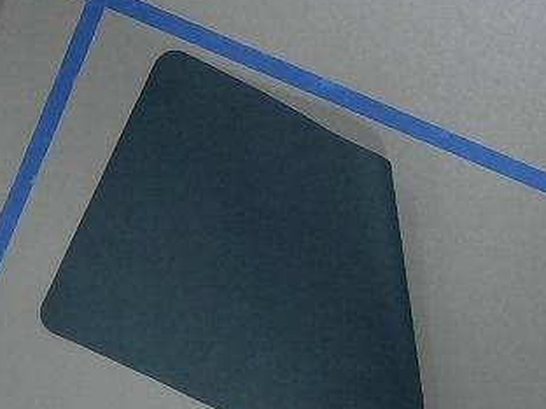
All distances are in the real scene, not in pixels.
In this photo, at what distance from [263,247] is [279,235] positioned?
0.035 feet

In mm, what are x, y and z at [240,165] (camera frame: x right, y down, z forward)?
(-17, -21, 421)

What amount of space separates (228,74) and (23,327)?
0.174m

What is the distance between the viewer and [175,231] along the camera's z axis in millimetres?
426

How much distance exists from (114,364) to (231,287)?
0.076 m

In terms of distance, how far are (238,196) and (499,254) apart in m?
0.142

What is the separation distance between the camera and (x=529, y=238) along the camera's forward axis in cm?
42.9

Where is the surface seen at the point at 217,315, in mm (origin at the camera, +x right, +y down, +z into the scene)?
(-29, 59, 433)

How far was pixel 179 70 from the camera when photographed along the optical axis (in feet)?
1.358

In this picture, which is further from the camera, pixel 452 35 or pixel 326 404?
pixel 326 404

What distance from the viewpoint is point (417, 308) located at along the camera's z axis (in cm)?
43.4

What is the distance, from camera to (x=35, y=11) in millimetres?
411

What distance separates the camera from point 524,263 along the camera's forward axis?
0.431 meters

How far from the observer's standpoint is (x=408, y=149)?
16.60 inches

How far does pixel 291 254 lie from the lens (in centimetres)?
42.8

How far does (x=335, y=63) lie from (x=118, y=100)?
11.4 cm

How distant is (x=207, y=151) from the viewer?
42.0 cm

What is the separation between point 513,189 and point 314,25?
136mm

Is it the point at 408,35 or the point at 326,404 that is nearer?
the point at 408,35

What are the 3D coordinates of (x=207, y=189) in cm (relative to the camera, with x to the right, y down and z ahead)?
(-3.4, -0.8, 42.3)
